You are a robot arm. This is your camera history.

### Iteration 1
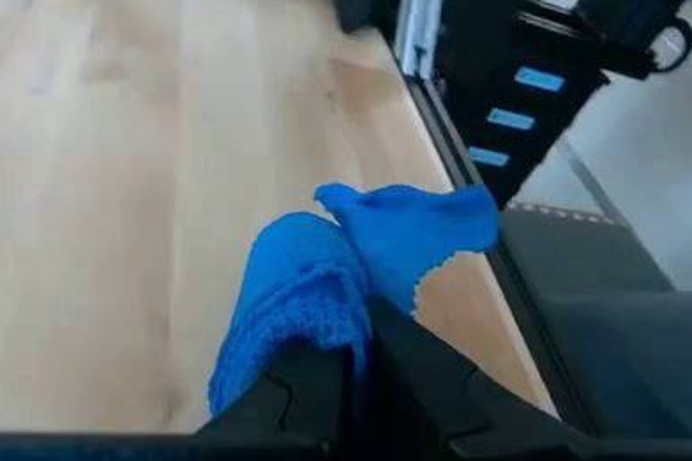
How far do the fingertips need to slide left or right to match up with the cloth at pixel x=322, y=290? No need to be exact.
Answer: 5 mm to the left

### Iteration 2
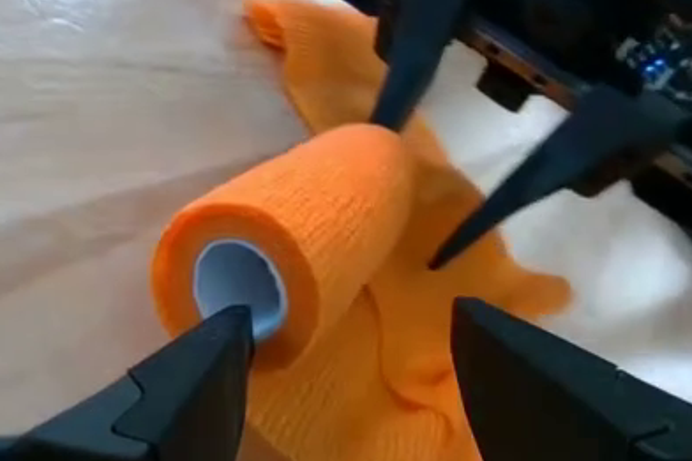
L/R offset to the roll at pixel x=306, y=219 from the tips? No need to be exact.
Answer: 7 mm to the left
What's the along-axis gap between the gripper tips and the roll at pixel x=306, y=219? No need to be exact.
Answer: 14 mm

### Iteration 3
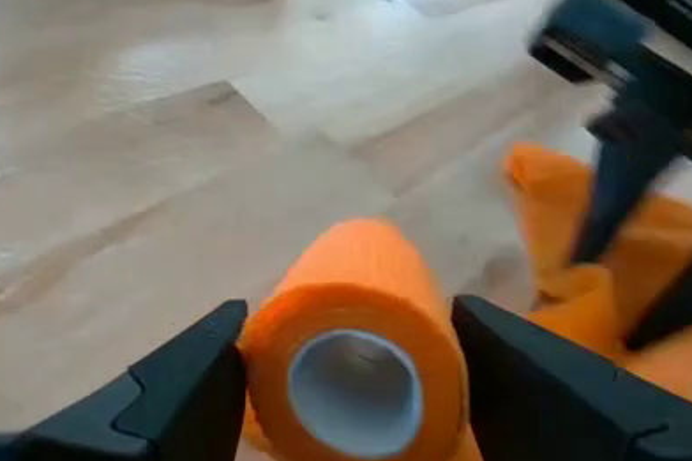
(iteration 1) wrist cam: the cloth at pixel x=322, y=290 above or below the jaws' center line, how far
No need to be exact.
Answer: 14 mm up
